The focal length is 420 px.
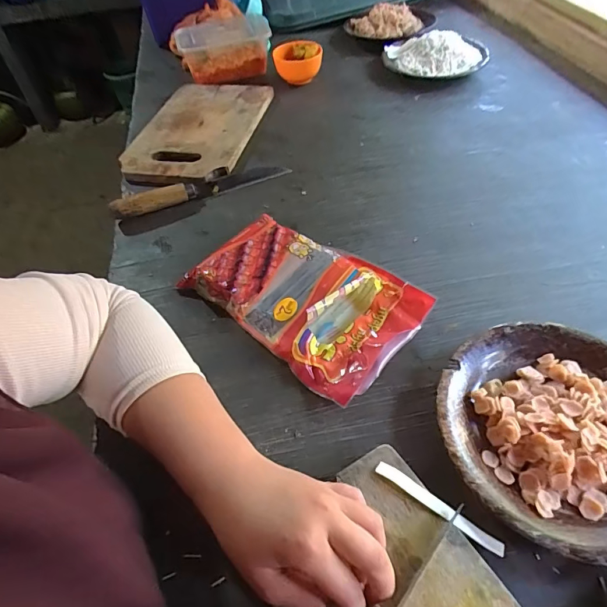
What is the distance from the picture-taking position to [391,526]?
11.58 inches

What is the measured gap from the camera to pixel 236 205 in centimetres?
55.6

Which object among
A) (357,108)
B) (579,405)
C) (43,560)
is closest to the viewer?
(43,560)

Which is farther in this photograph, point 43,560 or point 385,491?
point 385,491

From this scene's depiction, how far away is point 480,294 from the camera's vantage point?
43.7 centimetres

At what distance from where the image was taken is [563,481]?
0.302m

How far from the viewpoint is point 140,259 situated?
50.8cm

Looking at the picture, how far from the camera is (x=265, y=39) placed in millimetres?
757

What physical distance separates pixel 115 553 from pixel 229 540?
0.072 m

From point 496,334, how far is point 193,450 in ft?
0.914

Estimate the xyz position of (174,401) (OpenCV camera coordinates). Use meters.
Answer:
(-0.098, 0.074, 0.317)

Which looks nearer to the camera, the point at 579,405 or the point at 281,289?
the point at 579,405

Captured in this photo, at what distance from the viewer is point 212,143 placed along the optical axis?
631 millimetres

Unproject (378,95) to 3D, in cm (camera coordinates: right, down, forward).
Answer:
(13.2, -36.2, 72.4)

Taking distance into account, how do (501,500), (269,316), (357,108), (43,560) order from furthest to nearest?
(357,108)
(269,316)
(501,500)
(43,560)

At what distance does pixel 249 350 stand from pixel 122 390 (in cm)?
12.7

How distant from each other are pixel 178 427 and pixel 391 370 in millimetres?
193

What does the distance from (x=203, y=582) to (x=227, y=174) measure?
0.485 metres

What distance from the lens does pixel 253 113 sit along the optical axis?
67.9 centimetres

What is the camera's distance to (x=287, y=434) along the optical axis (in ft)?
1.178

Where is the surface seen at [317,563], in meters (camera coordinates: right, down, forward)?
(0.008, 0.150, 0.239)

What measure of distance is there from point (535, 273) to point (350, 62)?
585mm
